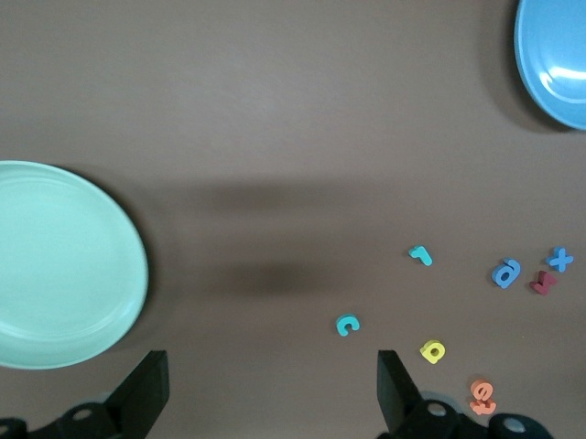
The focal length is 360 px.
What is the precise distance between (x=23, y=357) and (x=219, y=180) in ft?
0.838

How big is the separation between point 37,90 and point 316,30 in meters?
0.256

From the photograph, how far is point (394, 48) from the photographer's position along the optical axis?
13.42 inches

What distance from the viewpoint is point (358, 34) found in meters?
0.334

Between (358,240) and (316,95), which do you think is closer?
(316,95)

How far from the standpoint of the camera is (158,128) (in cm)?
33.0

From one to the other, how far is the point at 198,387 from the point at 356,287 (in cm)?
20.8

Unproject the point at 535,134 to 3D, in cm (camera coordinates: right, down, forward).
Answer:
(25.8, -9.6, 38.0)

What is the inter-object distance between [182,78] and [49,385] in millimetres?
345

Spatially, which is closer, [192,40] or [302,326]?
[192,40]

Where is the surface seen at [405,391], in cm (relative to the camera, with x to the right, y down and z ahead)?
(3.6, 5.5, 11.6)

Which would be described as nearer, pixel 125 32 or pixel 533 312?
pixel 125 32

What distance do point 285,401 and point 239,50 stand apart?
1.241 feet

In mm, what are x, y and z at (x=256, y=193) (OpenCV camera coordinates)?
(-39, -30, 355)

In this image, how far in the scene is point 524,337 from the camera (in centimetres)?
43.7

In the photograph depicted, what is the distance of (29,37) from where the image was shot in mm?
301

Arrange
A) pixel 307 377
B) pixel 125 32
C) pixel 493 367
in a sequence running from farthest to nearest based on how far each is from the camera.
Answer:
1. pixel 493 367
2. pixel 307 377
3. pixel 125 32

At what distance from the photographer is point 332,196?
36.5 centimetres

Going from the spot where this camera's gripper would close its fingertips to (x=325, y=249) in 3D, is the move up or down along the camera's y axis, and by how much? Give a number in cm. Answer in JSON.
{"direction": "up", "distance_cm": 3.5}

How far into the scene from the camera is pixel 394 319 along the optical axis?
1.333 feet

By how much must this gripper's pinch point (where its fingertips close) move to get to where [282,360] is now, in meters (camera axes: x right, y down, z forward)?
(-0.005, 0.093, 0.235)

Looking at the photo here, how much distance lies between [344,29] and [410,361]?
371 millimetres

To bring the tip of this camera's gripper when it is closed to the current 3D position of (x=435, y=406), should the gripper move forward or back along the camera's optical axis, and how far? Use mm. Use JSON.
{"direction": "back", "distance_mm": 60}

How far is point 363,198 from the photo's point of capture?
37.0cm

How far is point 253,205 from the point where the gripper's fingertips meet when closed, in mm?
211

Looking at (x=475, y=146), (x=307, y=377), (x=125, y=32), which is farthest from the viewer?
(x=307, y=377)

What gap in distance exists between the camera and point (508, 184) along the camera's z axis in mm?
388
